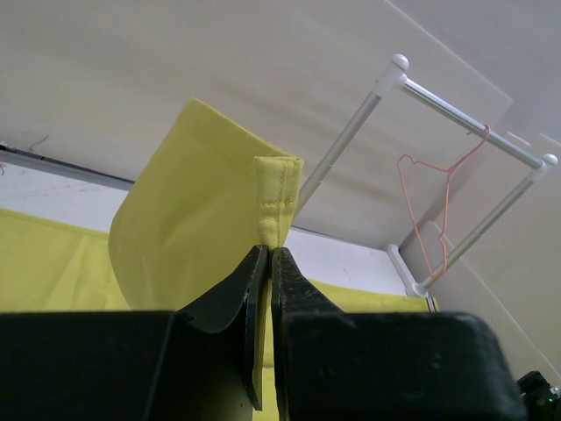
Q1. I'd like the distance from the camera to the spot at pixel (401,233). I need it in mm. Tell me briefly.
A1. The depth of the spot at pixel (401,233) is 1121 mm.

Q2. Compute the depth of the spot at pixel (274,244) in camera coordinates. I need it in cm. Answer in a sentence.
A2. The estimated depth of the spot at pixel (274,244) from the camera is 14 cm.

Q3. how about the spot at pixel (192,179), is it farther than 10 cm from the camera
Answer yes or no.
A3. Yes.

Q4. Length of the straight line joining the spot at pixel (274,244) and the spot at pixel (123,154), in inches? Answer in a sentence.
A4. The spot at pixel (274,244) and the spot at pixel (123,154) sit about 27 in from each other.

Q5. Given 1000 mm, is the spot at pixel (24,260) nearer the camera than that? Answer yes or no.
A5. Yes.

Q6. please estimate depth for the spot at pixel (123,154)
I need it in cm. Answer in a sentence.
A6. The camera sees the spot at pixel (123,154) at a depth of 72 cm.

